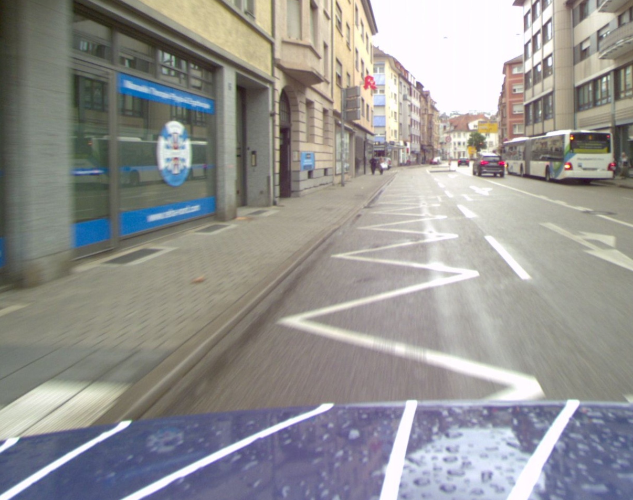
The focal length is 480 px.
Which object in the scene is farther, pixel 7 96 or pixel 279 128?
pixel 279 128

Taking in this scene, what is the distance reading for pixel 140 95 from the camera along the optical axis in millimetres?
7928

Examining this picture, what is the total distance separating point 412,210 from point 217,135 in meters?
6.46

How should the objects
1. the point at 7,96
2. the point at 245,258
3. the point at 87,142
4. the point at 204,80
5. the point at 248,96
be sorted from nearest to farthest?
the point at 7,96, the point at 87,142, the point at 245,258, the point at 204,80, the point at 248,96

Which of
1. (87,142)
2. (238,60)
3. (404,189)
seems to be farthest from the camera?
(404,189)

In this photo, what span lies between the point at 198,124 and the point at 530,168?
25.3m

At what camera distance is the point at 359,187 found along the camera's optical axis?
24048 millimetres

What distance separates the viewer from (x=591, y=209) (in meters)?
12.2

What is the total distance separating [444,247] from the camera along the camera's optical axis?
8.46 m

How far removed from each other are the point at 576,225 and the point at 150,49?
8.96 metres

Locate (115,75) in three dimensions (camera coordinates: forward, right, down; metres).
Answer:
(7.36, -2.87, -2.57)

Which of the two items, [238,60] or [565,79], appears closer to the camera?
[238,60]

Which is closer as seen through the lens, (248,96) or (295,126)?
(248,96)

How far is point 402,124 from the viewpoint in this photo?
72.9m

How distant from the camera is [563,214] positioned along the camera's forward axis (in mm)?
11343

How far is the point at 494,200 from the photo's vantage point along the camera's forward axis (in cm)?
1589

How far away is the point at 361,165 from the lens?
35.6 meters

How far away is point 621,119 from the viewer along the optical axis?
25386mm

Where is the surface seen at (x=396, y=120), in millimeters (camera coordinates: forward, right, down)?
(68558, 11970, -19068)

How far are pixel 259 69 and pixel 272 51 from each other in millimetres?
1396

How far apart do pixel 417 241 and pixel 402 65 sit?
231 ft

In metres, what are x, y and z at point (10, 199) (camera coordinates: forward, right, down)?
(5.65, -3.07, -0.59)

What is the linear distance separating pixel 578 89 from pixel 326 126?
2289cm
